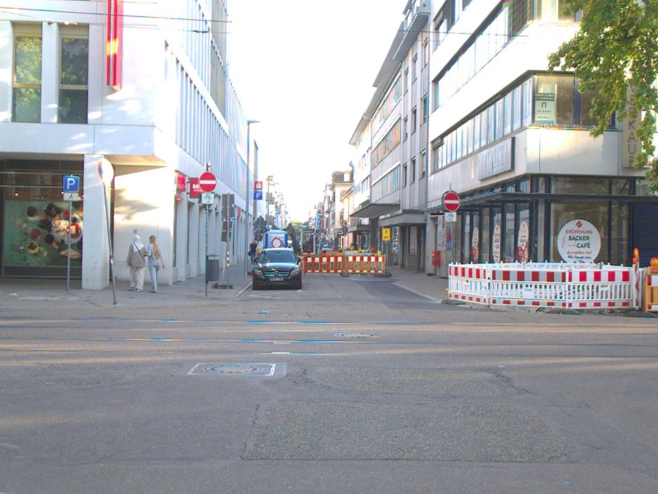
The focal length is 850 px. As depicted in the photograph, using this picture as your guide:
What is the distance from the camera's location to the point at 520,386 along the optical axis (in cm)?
958

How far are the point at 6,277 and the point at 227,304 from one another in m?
9.24

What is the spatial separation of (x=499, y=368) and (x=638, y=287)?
11.0 meters

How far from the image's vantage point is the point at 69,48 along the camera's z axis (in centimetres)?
2579

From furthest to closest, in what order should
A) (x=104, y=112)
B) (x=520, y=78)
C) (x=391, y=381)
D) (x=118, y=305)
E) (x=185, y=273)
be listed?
(x=185, y=273), (x=520, y=78), (x=104, y=112), (x=118, y=305), (x=391, y=381)

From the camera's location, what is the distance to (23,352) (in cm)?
1238

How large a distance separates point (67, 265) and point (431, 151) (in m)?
22.2

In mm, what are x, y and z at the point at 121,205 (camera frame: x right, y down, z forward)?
(-6953, -1320, 28661)

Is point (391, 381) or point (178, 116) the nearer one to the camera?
point (391, 381)

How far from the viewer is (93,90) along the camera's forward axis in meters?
25.2

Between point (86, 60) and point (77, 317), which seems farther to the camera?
point (86, 60)

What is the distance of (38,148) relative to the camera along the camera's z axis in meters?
25.1

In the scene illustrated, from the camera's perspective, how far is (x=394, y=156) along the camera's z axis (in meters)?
63.9

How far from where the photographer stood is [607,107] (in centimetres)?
2206

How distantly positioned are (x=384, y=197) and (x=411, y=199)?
1756 cm

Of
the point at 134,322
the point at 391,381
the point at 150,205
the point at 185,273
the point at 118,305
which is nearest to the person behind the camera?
the point at 391,381

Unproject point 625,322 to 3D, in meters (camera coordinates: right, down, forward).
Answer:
(6.62, 1.62, 18.77)

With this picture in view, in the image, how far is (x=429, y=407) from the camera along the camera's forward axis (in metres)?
8.34

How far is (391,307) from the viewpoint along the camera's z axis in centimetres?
2285

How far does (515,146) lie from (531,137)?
58.5 inches

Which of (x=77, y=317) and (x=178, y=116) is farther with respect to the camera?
(x=178, y=116)

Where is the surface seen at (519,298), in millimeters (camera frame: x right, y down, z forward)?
(5530, 1432, 24413)

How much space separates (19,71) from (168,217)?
6.39 m
